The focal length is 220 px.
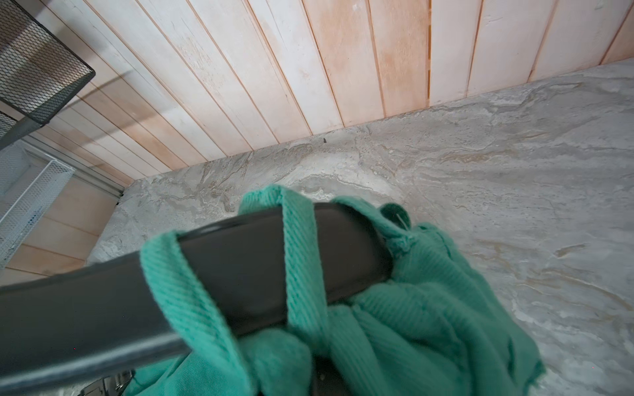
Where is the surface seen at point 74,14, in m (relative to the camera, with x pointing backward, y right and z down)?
(-0.325, -0.340, -0.250)

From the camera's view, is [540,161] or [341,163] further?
[341,163]

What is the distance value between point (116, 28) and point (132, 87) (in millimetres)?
102

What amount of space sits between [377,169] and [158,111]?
0.450 meters

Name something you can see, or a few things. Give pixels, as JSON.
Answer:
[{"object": "belt", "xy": [240, 267]}]

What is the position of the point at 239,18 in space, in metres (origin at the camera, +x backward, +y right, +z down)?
(-0.308, -0.090, -0.230)

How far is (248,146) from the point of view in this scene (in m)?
0.506

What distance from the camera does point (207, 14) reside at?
0.312m

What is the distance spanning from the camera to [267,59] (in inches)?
13.62

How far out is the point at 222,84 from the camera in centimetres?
39.7

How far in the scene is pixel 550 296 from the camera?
0.646ft

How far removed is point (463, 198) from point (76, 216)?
90.8 centimetres

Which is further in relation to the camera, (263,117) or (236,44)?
(263,117)

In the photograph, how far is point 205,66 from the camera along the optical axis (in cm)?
37.4

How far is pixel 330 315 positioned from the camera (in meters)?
0.059

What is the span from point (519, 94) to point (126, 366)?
446mm

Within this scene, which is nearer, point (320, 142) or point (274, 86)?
point (274, 86)

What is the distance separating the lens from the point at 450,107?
0.332 m
